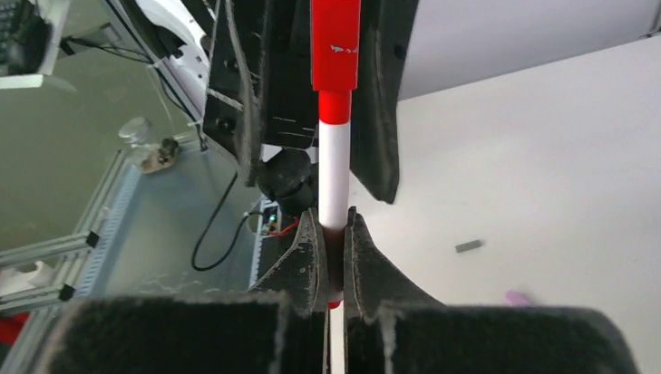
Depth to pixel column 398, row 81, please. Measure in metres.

About 0.181 metres.

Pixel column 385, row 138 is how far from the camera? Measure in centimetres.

Close to 16.2 centimetres.

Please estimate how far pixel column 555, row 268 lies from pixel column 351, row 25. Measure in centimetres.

I'd say 53.0 centimetres.

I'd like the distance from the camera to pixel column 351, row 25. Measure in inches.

Maybe 3.6 inches.

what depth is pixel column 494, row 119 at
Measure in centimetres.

The depth is 71.4 centimetres.

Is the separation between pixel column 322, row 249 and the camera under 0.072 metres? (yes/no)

no

